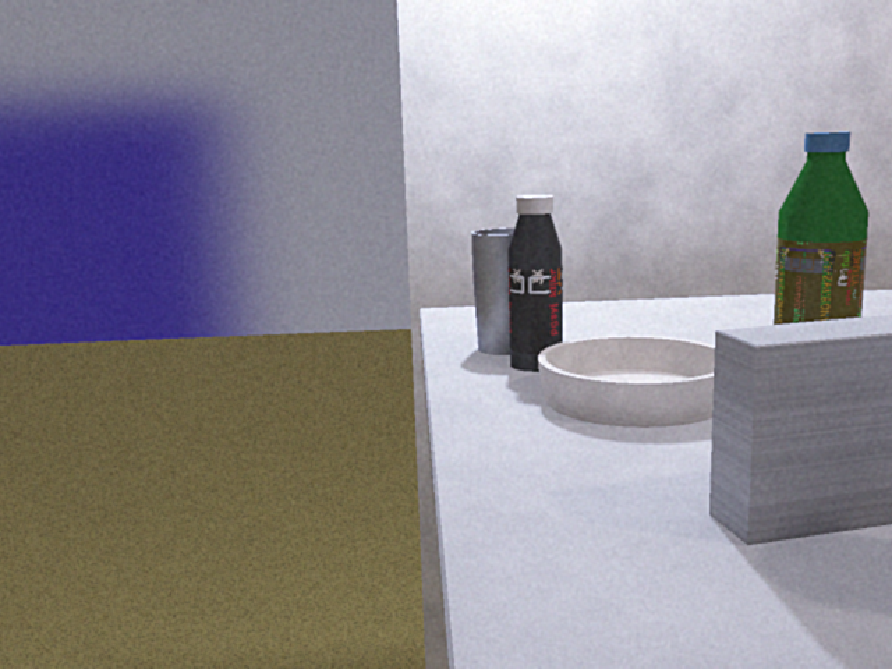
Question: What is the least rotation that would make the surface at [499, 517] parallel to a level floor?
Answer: 0°

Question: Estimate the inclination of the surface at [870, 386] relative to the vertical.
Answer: 0°

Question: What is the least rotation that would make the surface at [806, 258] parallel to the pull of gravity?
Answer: 0°

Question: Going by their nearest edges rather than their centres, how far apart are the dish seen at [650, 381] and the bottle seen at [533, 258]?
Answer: 3.1 cm

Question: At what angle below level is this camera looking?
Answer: 13°

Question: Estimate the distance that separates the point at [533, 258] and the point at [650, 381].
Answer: 17.2 cm

